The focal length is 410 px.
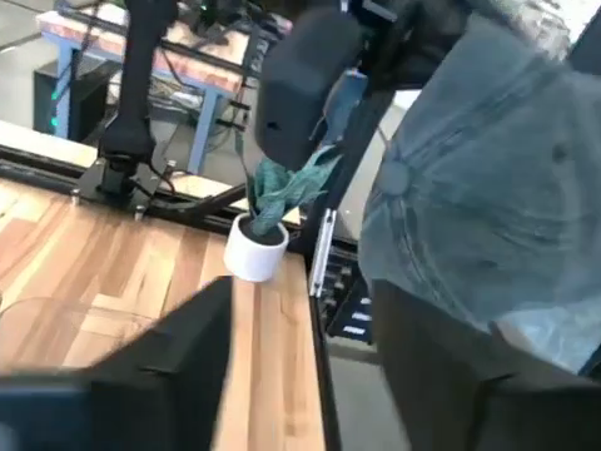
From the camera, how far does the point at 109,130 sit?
61.2 cm

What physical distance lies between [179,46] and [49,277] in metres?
1.370

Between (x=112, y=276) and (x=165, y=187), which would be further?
(x=165, y=187)

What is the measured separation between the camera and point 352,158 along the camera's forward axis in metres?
0.654

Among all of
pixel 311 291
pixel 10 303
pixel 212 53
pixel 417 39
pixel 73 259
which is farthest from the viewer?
pixel 212 53

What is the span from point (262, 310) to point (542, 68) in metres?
0.501

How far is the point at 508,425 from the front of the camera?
0.057 meters

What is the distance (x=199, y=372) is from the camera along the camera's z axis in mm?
70

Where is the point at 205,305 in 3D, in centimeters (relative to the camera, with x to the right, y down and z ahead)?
(-2.0, 1.7, 8.5)

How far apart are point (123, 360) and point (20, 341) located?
0.492 metres

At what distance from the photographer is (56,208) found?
0.634m

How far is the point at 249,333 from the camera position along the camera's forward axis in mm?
573

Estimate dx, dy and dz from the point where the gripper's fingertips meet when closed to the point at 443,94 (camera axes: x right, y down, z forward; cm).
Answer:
(6.9, -8.6, 9.9)

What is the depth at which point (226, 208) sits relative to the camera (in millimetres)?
757

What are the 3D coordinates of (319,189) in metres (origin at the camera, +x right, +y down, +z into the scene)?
(0.031, -0.061, 0.696)

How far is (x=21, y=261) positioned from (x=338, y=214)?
49.5 centimetres

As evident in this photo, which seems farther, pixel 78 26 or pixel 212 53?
pixel 212 53

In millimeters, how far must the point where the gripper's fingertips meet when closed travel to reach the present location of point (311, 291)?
592

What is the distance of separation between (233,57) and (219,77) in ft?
0.919

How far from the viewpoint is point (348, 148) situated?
0.647 meters

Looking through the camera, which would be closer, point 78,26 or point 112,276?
point 112,276

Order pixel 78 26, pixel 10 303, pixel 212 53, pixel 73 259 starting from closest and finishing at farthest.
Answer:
pixel 10 303
pixel 73 259
pixel 78 26
pixel 212 53

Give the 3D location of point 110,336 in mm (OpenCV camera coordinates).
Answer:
(-237, 138, 488)

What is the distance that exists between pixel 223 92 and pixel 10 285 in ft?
3.999

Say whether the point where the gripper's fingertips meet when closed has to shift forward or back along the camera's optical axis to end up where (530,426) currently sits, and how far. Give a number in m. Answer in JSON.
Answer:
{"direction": "back", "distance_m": 0.056}

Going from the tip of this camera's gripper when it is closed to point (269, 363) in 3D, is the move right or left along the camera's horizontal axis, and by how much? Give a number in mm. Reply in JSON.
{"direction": "left", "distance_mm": 45}

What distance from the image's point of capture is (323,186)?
69.1 cm
